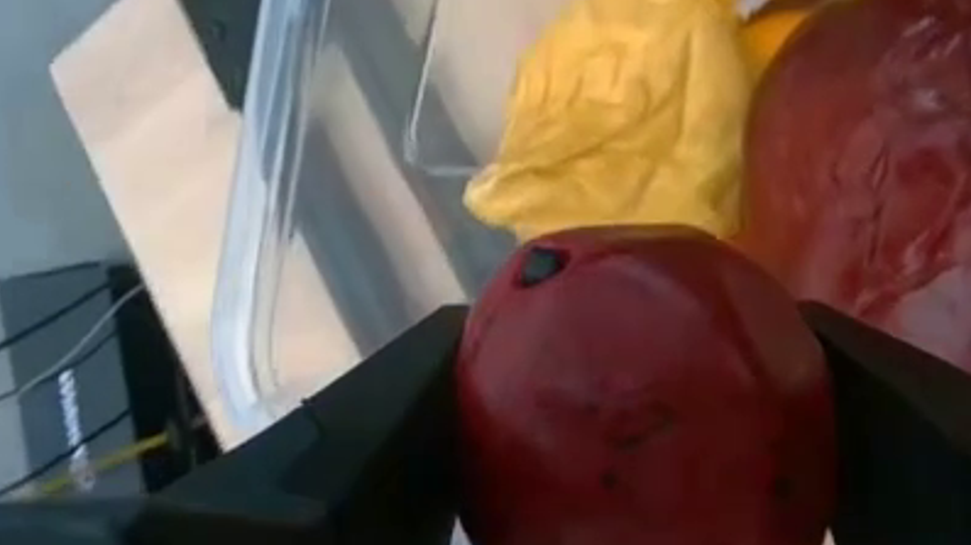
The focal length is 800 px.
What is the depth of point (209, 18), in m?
0.319
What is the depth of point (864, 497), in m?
0.083
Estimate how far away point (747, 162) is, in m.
0.170
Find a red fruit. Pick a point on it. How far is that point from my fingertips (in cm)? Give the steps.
Where the fingertips would meet: pixel (638, 337), depth ≈ 11.0 cm
Red fruit: pixel (644, 387), depth ≈ 7.9 cm
Ahead = object depth - fingertip depth = 7.9 - 11.0 = -3.1 cm
Right of the fingertips ≈ -0.2 cm
Down from the fingertips ≈ 0.0 cm
Total distance = √(ahead² + right² + down²) = √((-3.1)² + (-0.2)² + 0.0²) = 3.1 cm
